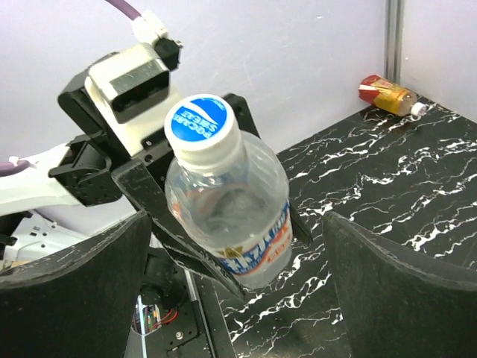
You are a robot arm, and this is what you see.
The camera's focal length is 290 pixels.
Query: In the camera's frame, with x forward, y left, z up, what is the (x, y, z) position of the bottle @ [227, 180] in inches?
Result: [5.4, 0.3, 0.0]
